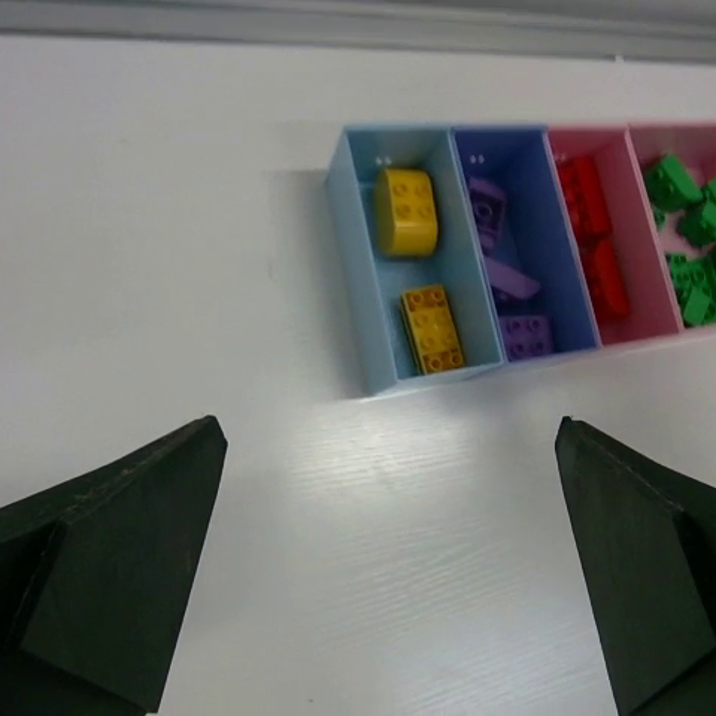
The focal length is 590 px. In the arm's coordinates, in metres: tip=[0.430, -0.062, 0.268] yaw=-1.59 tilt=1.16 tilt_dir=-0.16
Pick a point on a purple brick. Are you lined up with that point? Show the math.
Purple brick: pixel (525, 334)
Going straight down, the gripper lands at: (285, 485)
Error right in the image ≈ 0.158 m
Error up in the image ≈ 0.103 m
Image right, in the arm's axes = (cos(yaw), sin(yaw)) = (cos(-1.59), sin(-1.59)) = (-0.019, -1.000)
Image up, in the arm's axes = (-sin(yaw), cos(yaw)) = (1.000, -0.019)
Move = error right · image right + error up · image up = 0.158 · (-0.019, -1.000) + 0.103 · (1.000, -0.019) = (0.100, -0.160) m
Target = tip + move = (0.430, -0.062) + (0.100, -0.160) = (0.530, -0.222) m
Distance to move = √(0.100² + (-0.160)²) = 0.189 m
Lined up (within 0.02 m)? 0.189 ≥ 0.02, so no
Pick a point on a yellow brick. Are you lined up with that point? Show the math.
Yellow brick: pixel (406, 224)
Going straight down, the gripper lands at: (285, 485)
Error right in the image ≈ 0.068 m
Error up in the image ≈ 0.173 m
Image right, in the arm's axes = (cos(yaw), sin(yaw)) = (cos(-1.59), sin(-1.59)) = (-0.019, -1.000)
Image up, in the arm's axes = (-sin(yaw), cos(yaw)) = (1.000, -0.019)
Move = error right · image right + error up · image up = 0.068 · (-0.019, -1.000) + 0.173 · (1.000, -0.019) = (0.172, -0.071) m
Target = tip + move = (0.430, -0.062) + (0.172, -0.071) = (0.602, -0.133) m
Distance to move = √(0.172² + (-0.071)²) = 0.186 m
Lined up (within 0.02 m)? 0.186 ≥ 0.02, so no
